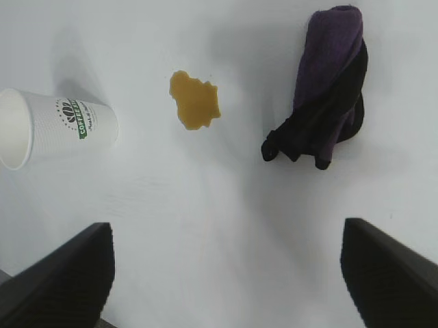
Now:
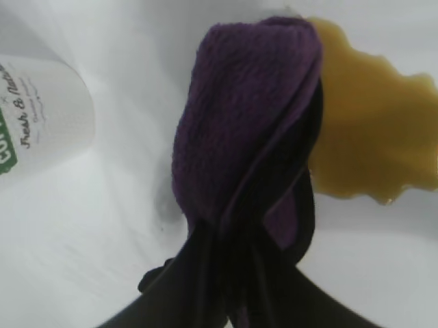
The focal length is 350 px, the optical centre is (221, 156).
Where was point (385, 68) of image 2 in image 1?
[197, 80]
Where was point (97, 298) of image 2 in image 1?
[116, 215]
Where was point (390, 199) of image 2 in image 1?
[207, 125]
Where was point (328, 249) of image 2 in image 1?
[194, 152]
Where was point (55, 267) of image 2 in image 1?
[98, 206]
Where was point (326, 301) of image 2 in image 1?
on the gripper
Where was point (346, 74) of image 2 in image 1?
[188, 84]
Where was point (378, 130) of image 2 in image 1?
[199, 101]
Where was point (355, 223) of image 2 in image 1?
[200, 138]
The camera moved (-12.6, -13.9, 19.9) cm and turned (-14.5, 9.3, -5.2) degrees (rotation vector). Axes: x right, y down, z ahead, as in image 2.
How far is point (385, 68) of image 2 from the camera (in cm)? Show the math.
Same point in image 1: (197, 80)
Lens distortion: small
Corrected for the turn = (197, 80) rotated by (14.5, -9.3, 5.2) degrees = (146, -29)
Shift in x = 146 - 385 = -239 px
Pixels from centre = 146 - 221 = -75 px
Depth = (focal length * move right - pixels from centre * move ahead) / shift = (350 * (-12.6) - (-75) * 19.9) / (-239) = (-4410 - (-1492.5)) / (-239) = -2917.5 / (-239) = 12.2 cm
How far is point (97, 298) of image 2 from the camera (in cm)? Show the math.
Same point in image 1: (116, 215)
Lens distortion: small
Corrected for the turn = (116, 215) rotated by (14.5, -9.3, 5.2) degrees = (50, 114)
Shift in y = 114 - 298 = -184 px
Pixels from centre = 114 - 156 = -42 px
Depth = (focal length * move down - pixels from centre * move ahead) / shift = (350 * (-13.9) - (-42) * 19.9) / (-184) = (-4865 - (-835.8)) / (-184) = -4029.2 / (-184) = 21.9 cm
